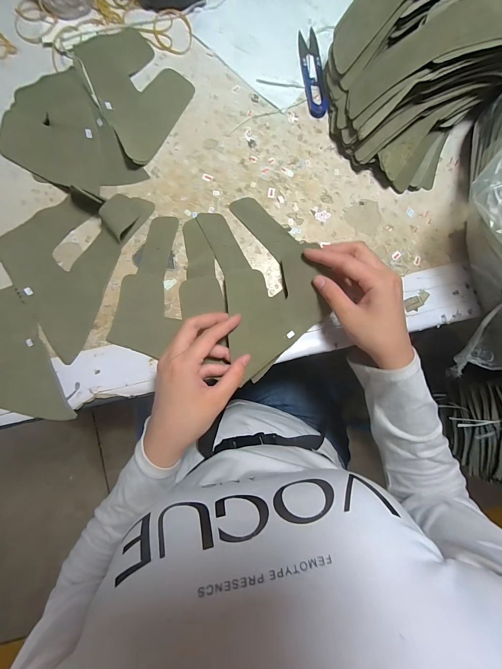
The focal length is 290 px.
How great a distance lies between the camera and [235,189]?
326mm

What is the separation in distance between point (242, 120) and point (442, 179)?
0.241 m

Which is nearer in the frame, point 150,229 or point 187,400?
point 187,400

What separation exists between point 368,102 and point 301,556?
38.9cm

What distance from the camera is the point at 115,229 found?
0.295 metres

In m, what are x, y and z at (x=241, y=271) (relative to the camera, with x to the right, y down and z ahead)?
(-0.010, -0.069, 0.319)

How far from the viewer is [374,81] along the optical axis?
27.8 cm

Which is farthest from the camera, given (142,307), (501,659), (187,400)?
(142,307)

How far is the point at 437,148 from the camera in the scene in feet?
1.081

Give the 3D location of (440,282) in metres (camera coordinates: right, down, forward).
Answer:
(0.217, -0.059, 0.331)

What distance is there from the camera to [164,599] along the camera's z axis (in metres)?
0.170

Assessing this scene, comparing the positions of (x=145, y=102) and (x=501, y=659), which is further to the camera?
(x=145, y=102)

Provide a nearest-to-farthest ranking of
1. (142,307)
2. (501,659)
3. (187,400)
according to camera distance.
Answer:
(501,659) → (187,400) → (142,307)

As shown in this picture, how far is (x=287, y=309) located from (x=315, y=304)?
3.0 centimetres

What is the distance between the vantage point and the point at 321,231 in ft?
1.080

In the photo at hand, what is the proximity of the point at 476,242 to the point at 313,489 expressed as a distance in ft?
0.950

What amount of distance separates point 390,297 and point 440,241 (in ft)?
0.473

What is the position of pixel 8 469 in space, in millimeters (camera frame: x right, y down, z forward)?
(-964, 536, 1148)

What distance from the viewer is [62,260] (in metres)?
0.310

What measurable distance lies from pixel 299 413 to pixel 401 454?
0.629 ft

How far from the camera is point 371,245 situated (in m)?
0.331

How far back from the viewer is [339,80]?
30.5 cm

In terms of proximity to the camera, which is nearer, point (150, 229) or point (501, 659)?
point (501, 659)
